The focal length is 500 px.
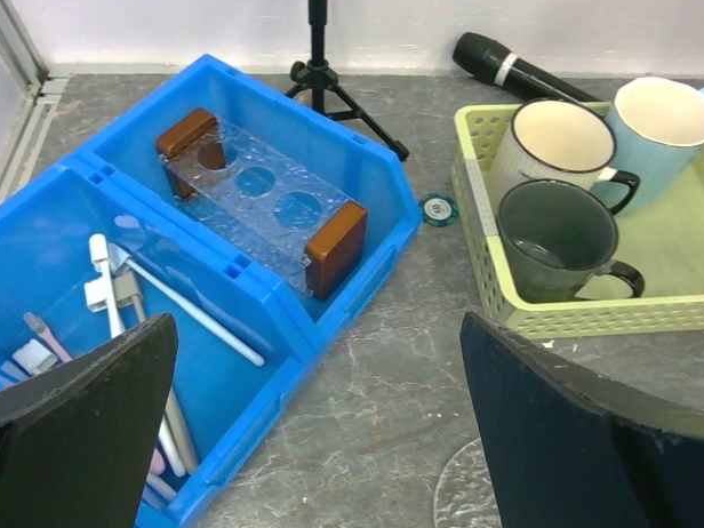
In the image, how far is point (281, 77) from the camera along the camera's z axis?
593mm

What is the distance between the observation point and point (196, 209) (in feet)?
1.380

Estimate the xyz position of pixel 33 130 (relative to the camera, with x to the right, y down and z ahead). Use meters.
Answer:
(-0.371, -0.155, 0.551)

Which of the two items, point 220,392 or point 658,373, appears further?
point 658,373

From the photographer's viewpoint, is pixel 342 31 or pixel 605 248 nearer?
pixel 605 248

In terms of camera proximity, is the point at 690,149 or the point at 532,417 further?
the point at 690,149

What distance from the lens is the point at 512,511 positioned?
0.112 metres

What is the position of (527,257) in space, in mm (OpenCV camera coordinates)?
(129, -5, 372)

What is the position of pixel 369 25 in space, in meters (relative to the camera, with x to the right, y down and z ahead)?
(0.020, -0.281, 0.583)

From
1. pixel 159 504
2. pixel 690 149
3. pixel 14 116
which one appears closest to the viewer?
pixel 159 504

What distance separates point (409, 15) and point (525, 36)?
14.5 cm

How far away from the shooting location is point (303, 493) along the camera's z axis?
35.8 cm

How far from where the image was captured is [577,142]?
427mm

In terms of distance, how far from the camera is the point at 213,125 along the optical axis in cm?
44.5

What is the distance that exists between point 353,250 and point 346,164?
72 mm

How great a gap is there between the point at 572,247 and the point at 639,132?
0.351 ft

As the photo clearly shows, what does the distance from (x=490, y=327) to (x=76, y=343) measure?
386 mm

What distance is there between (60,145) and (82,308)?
0.694 feet

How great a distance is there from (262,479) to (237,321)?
0.120 meters

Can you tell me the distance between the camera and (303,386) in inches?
15.71

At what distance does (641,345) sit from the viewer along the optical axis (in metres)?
0.438

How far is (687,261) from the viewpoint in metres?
0.484

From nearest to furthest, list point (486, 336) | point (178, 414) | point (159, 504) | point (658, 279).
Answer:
point (486, 336) < point (159, 504) < point (178, 414) < point (658, 279)
